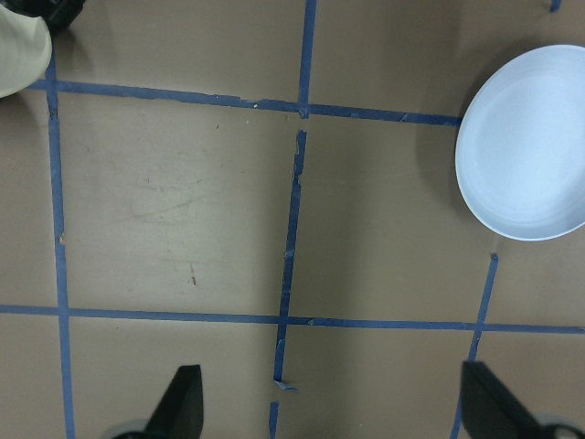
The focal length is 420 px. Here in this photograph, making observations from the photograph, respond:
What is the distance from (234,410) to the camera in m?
0.523

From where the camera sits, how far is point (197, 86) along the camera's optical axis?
0.416 m

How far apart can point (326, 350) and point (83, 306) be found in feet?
0.929

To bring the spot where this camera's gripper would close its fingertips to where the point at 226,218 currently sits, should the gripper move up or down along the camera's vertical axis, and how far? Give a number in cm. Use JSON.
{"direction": "up", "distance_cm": 5.9}

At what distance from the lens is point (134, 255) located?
45.8cm

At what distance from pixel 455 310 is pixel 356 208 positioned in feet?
0.597

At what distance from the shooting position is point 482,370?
0.446ft

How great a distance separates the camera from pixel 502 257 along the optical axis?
1.628 feet

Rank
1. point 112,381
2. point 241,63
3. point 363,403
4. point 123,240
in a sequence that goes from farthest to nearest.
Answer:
point 363,403 > point 112,381 > point 123,240 > point 241,63

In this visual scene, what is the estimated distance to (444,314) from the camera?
0.511 metres

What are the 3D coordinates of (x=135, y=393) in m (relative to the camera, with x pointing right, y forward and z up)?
(-0.192, 0.505, -0.210)

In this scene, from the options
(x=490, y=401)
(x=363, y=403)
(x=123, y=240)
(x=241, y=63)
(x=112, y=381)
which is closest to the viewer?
(x=490, y=401)

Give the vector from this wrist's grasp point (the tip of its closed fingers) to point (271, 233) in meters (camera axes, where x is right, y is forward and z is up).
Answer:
(-0.039, 0.304, 0.042)

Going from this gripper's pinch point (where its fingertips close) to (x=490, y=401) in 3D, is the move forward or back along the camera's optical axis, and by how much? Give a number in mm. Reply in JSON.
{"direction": "back", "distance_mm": 38}

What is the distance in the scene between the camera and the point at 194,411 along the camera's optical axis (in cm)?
13.6

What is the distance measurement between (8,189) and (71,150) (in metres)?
0.078

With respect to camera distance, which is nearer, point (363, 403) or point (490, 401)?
point (490, 401)

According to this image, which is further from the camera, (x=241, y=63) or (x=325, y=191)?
(x=325, y=191)

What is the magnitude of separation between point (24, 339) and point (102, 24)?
13.84 inches

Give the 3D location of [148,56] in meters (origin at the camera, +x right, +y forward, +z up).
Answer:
(-0.142, 0.404, 0.156)

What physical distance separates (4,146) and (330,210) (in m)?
0.335

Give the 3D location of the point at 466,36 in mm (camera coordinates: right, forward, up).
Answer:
(171, 425, 184)

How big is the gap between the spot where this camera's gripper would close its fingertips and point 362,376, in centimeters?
39.7

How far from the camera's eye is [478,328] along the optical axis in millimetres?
521

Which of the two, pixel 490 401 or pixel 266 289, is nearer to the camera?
pixel 490 401

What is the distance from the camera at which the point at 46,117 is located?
1.351 feet

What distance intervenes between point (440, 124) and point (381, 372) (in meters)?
0.305
